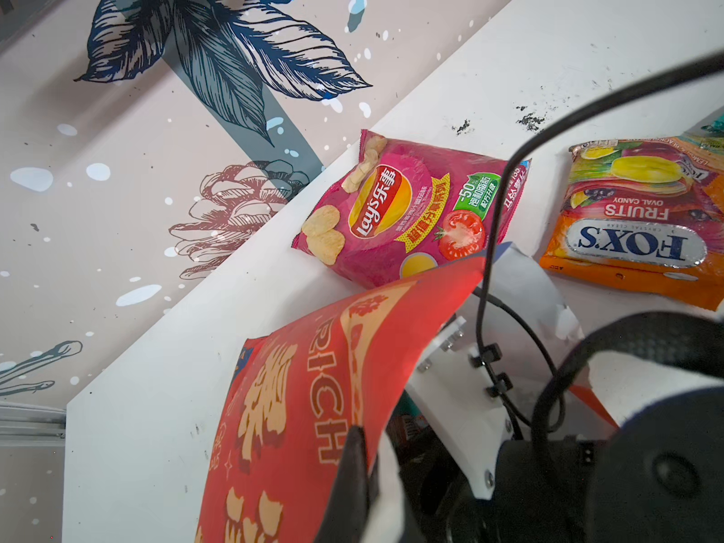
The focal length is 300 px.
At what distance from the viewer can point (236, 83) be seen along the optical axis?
0.410 m

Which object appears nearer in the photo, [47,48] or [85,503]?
[47,48]

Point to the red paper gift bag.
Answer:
(298,423)

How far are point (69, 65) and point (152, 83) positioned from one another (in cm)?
7.4

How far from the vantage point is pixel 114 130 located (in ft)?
1.223

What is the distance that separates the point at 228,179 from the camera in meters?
0.479

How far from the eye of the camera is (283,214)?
524 mm

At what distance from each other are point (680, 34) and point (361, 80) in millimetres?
420

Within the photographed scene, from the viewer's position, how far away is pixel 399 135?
0.496 metres

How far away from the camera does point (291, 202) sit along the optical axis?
0.530 m

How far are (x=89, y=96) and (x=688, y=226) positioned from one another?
61.4 cm

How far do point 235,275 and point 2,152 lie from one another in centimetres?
28.3

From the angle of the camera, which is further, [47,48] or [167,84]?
[167,84]

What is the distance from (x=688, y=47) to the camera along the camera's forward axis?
1.195 ft

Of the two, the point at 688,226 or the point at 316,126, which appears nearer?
the point at 688,226

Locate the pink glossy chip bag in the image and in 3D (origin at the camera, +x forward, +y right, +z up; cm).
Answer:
[406, 211], at (35.2, 5.1, 6.5)

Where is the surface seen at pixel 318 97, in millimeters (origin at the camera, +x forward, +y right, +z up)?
(476, -68, 257)

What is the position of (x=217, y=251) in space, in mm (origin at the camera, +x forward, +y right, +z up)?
(535, -253, 33)

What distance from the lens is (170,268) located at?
510mm
